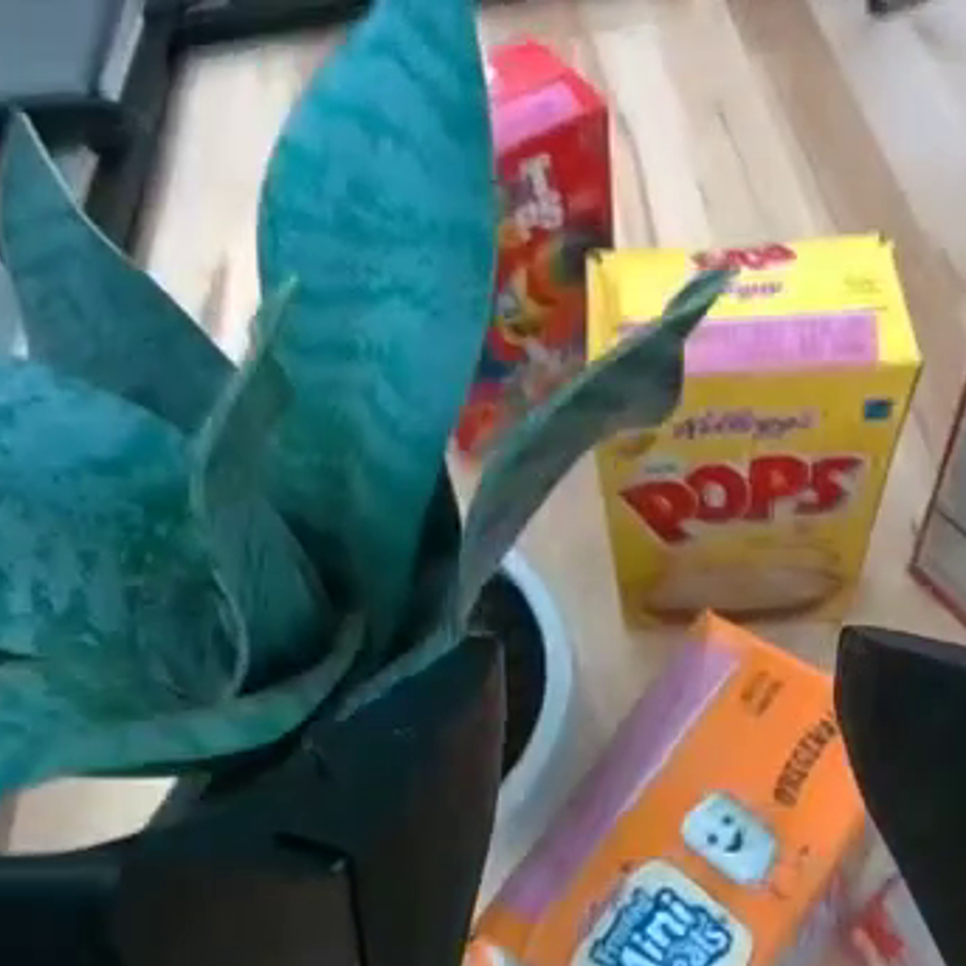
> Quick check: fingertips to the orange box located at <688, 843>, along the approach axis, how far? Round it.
0.03 m
